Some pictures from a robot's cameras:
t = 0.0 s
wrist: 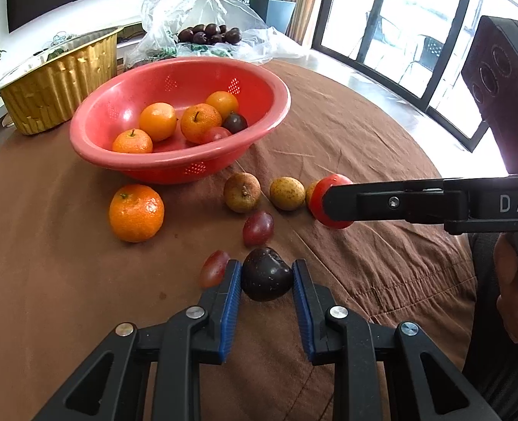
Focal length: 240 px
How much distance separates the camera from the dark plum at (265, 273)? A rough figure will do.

The camera is 112 mm from the dark plum at (265, 273).

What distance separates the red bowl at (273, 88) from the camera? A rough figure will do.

It's roughly 191 mm from the lens.

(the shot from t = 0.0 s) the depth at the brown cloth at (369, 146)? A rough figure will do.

The depth is 256 mm.

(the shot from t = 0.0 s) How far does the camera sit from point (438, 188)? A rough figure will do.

Looks like 74 mm.

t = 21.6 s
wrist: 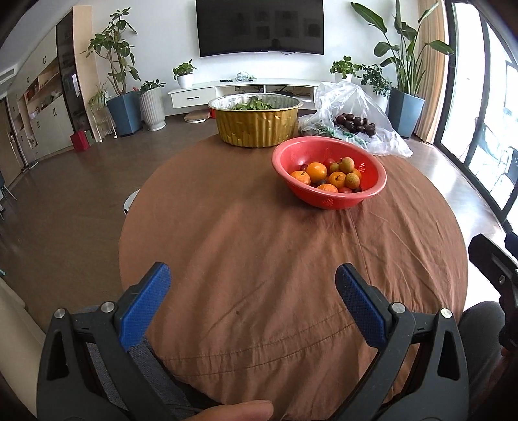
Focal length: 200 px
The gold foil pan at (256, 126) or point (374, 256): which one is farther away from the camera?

The gold foil pan at (256, 126) is further away.

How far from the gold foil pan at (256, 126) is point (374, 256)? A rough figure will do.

About 344 mm apart.

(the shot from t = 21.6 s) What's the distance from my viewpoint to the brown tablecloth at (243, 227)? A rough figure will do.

283 mm or so.

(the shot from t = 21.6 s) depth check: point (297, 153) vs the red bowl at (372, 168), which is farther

Point (297, 153) is deeper.

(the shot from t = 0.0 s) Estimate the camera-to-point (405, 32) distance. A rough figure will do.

I'd say 1404 mm.

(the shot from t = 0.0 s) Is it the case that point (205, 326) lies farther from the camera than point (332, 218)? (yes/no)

No.

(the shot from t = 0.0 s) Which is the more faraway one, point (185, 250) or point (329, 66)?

Point (329, 66), it's more distant.

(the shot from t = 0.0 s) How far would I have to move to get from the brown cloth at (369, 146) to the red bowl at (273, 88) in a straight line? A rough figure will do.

My estimate is 141 mm.

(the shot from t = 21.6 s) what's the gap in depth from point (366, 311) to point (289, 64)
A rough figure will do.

It's 1676 mm farther away.

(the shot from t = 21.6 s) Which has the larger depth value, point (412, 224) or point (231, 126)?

Point (231, 126) is more distant.

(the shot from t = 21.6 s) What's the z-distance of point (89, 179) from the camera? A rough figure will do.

Around 1419 mm.

